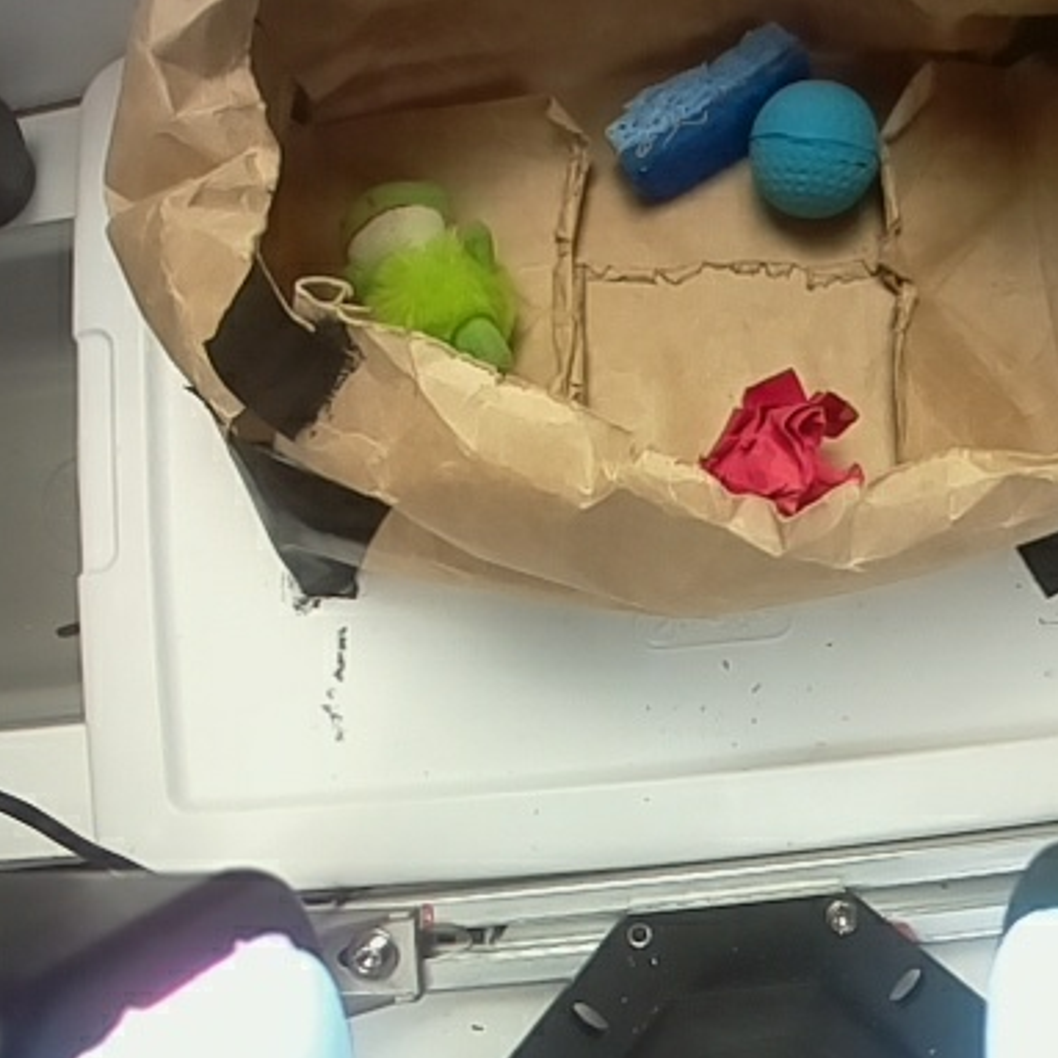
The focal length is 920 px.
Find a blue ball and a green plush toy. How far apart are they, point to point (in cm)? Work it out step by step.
Blue ball: at (819, 147), depth ≈ 26.5 cm
Green plush toy: at (432, 272), depth ≈ 26.9 cm
Gap in the image plane ≈ 12.0 cm
Depth gap = 26.9 − 26.5 = 0.4 cm
Distance = √(gap in the image plane² + depth gap²) = √(12.0² + 0.4²) = 12.0 cm
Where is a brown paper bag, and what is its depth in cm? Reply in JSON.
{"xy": [484, 498], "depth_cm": 18.0}
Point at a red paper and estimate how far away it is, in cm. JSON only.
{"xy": [785, 443], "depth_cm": 25.7}
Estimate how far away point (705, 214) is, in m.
0.30
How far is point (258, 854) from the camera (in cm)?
28.7
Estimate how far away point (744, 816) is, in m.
0.28
